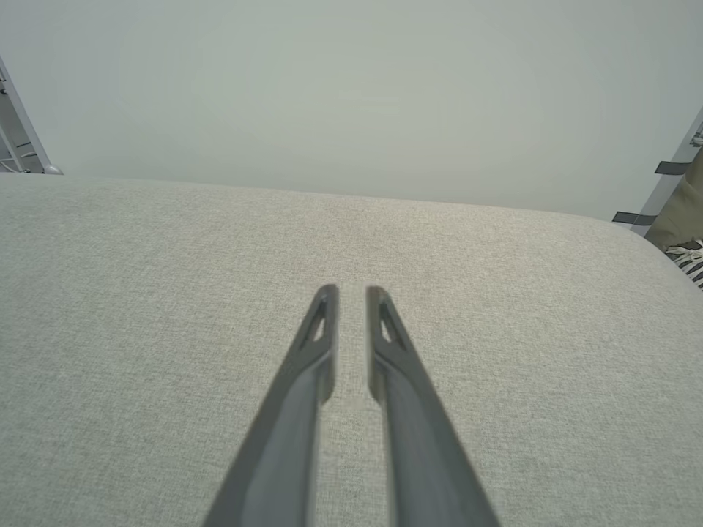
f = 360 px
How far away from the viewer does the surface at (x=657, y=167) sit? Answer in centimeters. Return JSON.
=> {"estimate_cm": 55.2}
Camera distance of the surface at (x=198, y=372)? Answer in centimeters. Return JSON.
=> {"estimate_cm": 23.7}
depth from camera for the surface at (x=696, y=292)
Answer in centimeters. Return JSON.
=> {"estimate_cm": 36.9}
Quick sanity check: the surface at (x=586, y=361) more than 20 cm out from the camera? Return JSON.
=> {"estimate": true}
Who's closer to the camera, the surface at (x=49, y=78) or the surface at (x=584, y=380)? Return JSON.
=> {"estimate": "surface at (x=584, y=380)"}
